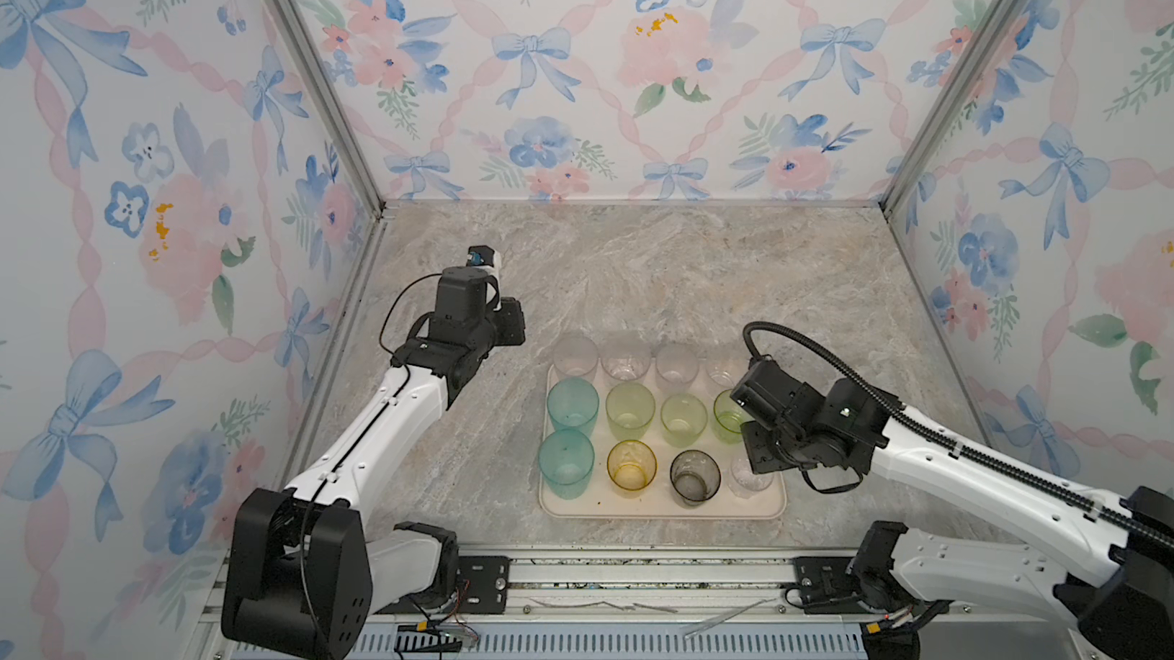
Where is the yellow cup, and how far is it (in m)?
(632, 467), 0.857 m
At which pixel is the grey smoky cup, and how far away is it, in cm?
(695, 478), 84.5 cm
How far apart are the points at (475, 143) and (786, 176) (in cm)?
70.2
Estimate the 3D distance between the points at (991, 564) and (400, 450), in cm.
60.1
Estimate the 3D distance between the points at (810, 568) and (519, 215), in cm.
86.3
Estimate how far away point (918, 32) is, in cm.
97.7
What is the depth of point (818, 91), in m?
1.070
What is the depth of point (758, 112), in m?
1.115
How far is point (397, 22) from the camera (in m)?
0.957
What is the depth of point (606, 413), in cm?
83.1
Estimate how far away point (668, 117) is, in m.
1.115
